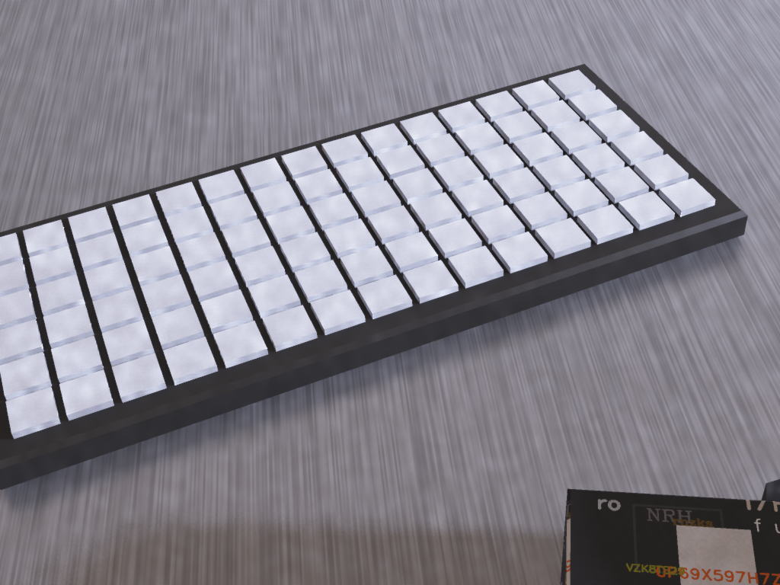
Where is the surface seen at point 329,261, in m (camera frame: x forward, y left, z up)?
(0.419, 0.024, 0.012)

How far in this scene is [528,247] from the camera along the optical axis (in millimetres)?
417

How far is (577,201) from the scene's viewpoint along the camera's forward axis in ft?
1.429

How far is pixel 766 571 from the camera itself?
0.254 meters

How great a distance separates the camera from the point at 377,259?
0.418m

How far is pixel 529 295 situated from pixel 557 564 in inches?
4.44

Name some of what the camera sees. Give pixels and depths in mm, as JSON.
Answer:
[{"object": "keyboard", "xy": [329, 261], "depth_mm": 419}]

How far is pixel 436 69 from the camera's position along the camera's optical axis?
0.548m

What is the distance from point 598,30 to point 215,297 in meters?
0.275

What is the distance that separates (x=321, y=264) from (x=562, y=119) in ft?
0.451

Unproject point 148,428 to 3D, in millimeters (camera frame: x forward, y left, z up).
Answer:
(375, 85, -48)

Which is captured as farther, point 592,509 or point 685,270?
point 685,270

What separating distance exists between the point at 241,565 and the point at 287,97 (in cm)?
27.1

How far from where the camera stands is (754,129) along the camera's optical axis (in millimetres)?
492

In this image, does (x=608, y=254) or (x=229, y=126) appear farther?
(x=229, y=126)

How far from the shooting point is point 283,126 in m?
0.519

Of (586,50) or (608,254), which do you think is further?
(586,50)

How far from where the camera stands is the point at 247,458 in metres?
0.372
